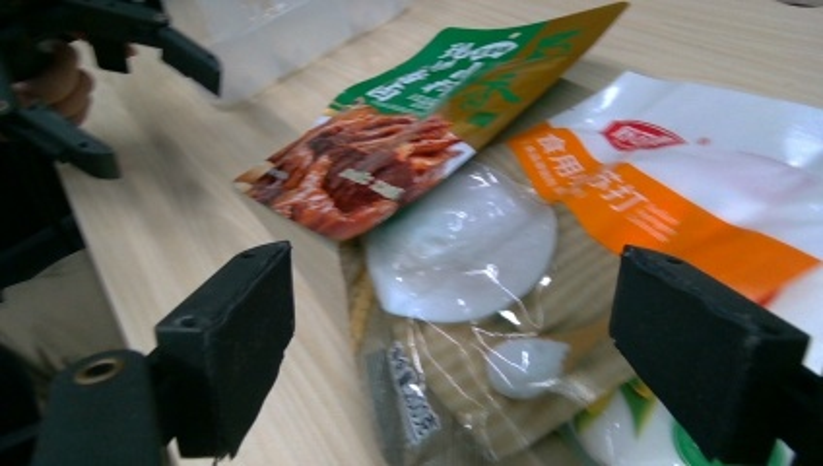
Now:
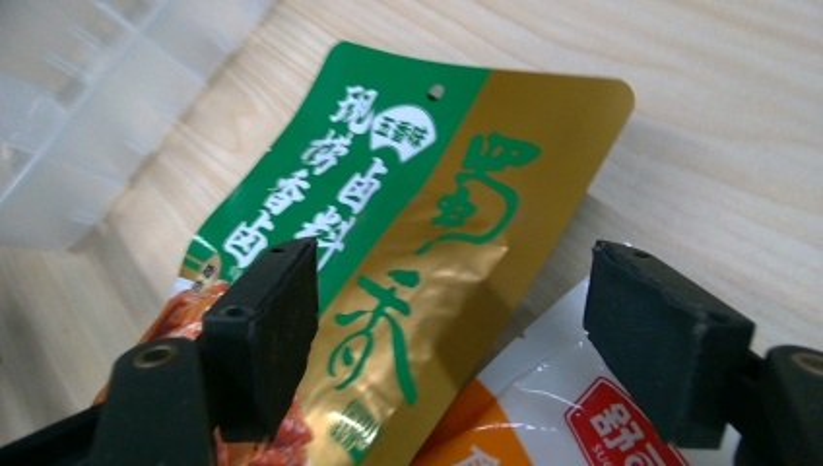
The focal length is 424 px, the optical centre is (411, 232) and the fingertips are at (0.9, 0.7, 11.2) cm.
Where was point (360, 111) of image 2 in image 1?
[461, 51]
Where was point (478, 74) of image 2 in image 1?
[539, 24]
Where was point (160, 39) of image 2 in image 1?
out of view
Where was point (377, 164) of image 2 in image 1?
[477, 63]
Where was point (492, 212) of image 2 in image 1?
[555, 54]
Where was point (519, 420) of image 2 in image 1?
[573, 129]
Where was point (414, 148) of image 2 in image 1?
[502, 52]
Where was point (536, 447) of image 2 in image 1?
[584, 138]
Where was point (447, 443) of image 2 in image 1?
[535, 131]
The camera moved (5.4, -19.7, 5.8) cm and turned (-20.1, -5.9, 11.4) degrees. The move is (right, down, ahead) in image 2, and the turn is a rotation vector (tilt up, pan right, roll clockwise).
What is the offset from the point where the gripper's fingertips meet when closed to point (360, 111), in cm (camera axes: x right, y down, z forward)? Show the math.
Same point in image 1: (461, 51)
Lens distortion: small
With the camera's turn undone = (461, 51) rotated by (20.1, 5.9, -11.4) degrees = (460, -185)
Disparity in y = -185 - 111 = -296 px
Pixels from centre = -185 - 232 = -417 px
Depth = (focal length * move down - pixels from centre * move ahead) / disparity = (424 * (-19.7) - (-417) * 5.8) / (-296) = (-8352.8 - (-2418.6)) / (-296) = -5934.2 / (-296) = 20.0 cm
Right of the camera = (x - centre x) * depth / focal length = (360 - 411) * 20.0 / 424 = -2.4 cm
Down from the camera = (y - centre y) * depth / focal length = (111 - 232) * 20.0 / 424 = -5.7 cm
From the fingertips = (right, down, depth) - fingertips = (-2.4, -5.7, 20.0) - (0.9, 0.7, 11.2) = (-3.3, -6.4, 8.8) cm
Would closing now pinch that exact spot? no
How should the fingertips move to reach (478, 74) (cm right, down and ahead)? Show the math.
Same point in image 1: (539, 24)
Lens distortion: small
With the camera's turn undone = (539, 24) rotated by (20.1, 5.9, -11.4) degrees = (560, -264)
Disparity in y = -264 - 74 = -338 px
Pixels from centre = -264 - 232 = -496 px
Depth = (focal length * move down - pixels from centre * move ahead) / disparity = (424 * (-19.7) - (-496) * 5.8) / (-338) = (-8352.8 - (-2876.8)) / (-338) = -5476 / (-338) = 16.2 cm
Right of the camera = (x - centre x) * depth / focal length = (478 - 411) * 16.2 / 424 = 2.6 cm
Down from the camera = (y - centre y) * depth / focal length = (74 - 232) * 16.2 / 424 = -6.0 cm
From the fingertips = (right, down, depth) - fingertips = (2.6, -6.0, 16.2) - (0.9, 0.7, 11.2) = (1.7, -6.7, 5.0) cm
Would closing now pinch that exact spot? no
